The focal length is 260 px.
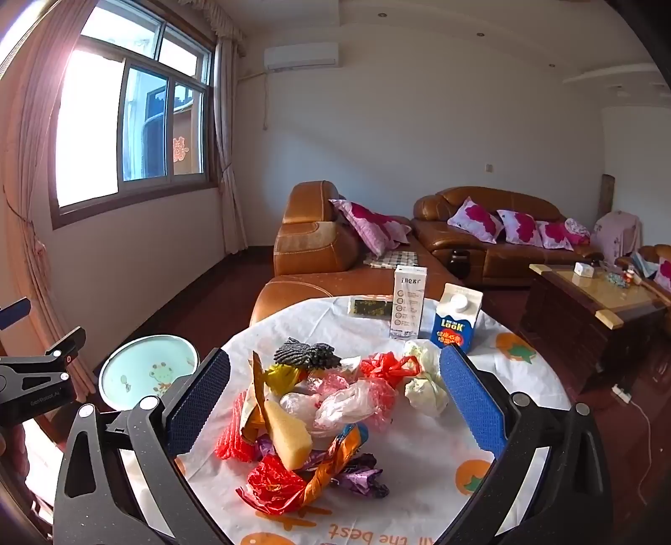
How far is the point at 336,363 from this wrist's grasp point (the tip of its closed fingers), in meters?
0.20

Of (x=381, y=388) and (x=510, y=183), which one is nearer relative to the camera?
(x=381, y=388)

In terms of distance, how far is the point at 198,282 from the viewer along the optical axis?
2.08 meters

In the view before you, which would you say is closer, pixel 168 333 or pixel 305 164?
pixel 168 333

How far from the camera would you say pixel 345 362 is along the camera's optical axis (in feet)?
1.29

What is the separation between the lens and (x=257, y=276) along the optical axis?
7.965ft

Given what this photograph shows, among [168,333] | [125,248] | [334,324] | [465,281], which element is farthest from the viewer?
[465,281]

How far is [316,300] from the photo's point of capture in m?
0.57

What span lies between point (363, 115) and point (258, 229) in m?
1.74

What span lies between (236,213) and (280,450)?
270.3 cm

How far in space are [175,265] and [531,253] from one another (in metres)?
3.00

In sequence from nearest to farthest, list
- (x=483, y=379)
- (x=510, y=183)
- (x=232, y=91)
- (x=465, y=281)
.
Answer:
(x=483, y=379) → (x=465, y=281) → (x=232, y=91) → (x=510, y=183)

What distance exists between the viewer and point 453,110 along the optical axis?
225.3 cm

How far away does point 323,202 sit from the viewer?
1.58 meters

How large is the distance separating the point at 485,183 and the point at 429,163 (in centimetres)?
74.5

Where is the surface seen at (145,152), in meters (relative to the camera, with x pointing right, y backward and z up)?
(-1.348, -1.358, 0.889)

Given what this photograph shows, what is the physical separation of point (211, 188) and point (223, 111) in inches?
31.60

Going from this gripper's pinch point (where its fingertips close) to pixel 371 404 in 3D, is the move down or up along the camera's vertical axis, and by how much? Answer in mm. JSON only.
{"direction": "down", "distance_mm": 84}

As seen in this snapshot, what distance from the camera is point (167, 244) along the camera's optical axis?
1.65m

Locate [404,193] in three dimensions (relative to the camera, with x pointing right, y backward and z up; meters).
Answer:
(0.791, -2.663, 0.888)

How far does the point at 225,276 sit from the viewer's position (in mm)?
2438

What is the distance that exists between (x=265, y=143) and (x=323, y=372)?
2.78 meters

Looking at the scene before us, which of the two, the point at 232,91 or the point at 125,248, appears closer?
the point at 125,248

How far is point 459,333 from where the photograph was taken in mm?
395

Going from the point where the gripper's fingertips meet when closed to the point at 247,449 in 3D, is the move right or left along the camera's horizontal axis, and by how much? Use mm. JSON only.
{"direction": "left", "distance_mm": 94}

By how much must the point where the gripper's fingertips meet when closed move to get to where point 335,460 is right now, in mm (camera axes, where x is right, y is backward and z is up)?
(3, -69, -138)

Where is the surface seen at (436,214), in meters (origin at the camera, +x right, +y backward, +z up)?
(1.025, -2.337, 0.596)
